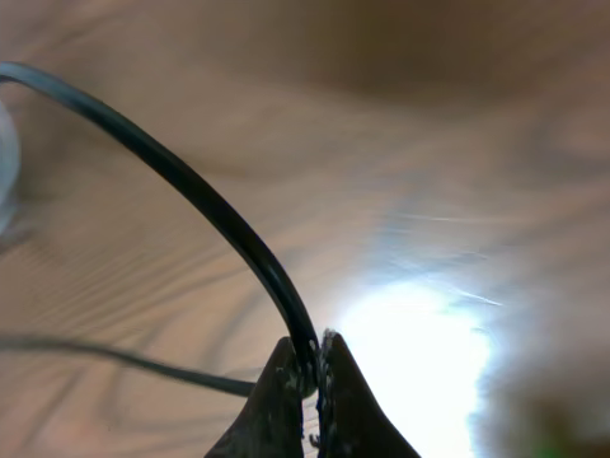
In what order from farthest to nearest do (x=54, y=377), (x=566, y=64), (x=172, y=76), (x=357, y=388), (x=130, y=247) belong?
(x=54, y=377) > (x=130, y=247) > (x=172, y=76) > (x=566, y=64) > (x=357, y=388)

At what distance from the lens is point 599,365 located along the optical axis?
0.21 meters

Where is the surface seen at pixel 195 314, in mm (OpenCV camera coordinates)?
(-73, 57, 274)

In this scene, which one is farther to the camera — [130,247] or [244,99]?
[130,247]

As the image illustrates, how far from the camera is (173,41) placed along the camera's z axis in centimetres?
24.8

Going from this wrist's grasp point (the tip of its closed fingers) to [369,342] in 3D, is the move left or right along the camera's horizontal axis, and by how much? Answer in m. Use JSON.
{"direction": "right", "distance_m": 0.039}

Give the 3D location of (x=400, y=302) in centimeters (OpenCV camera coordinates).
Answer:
(5.4, 4.1, 23.5)

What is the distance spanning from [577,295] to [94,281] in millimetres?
302

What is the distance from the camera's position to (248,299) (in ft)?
0.86

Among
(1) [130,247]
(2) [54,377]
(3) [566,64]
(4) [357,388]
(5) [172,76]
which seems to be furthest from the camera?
(2) [54,377]

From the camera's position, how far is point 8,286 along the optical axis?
1.046 ft

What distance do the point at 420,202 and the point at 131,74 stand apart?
0.20 meters

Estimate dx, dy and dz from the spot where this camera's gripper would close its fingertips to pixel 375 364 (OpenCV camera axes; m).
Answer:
(0.043, 0.046, 0.150)

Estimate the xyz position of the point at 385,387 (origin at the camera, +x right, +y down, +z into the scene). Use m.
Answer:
(0.048, 0.094, 0.245)

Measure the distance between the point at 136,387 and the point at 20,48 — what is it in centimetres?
25.2

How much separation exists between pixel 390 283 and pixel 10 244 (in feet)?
0.94

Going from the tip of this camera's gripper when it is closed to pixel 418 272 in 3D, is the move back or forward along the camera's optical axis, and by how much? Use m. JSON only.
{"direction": "forward", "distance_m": 0.134}

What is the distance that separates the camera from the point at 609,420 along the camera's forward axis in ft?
0.70

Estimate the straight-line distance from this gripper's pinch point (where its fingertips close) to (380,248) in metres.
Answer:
0.15

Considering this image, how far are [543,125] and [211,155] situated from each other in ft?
0.60

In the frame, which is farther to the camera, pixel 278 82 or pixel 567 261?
pixel 278 82

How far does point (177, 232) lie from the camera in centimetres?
26.8

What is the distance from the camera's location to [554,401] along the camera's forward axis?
0.721ft

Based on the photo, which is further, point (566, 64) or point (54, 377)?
point (54, 377)

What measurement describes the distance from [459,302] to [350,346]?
68mm

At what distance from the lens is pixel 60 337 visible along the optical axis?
312 millimetres

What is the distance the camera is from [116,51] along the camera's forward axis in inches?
10.27
